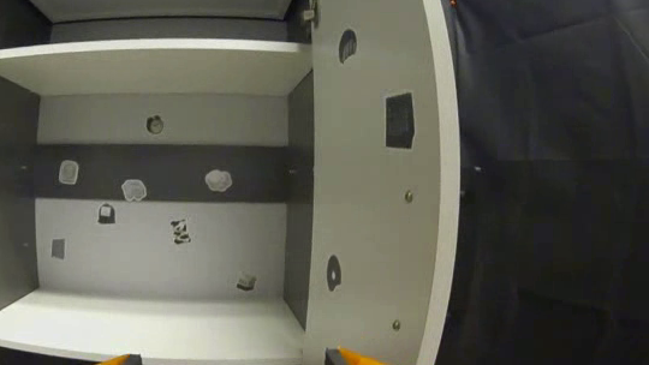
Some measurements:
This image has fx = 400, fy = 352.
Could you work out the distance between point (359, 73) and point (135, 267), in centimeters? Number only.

59

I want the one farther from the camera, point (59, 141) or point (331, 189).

point (59, 141)

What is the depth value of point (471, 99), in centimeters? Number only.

117

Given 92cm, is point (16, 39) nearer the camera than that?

Yes.

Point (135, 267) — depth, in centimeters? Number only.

65

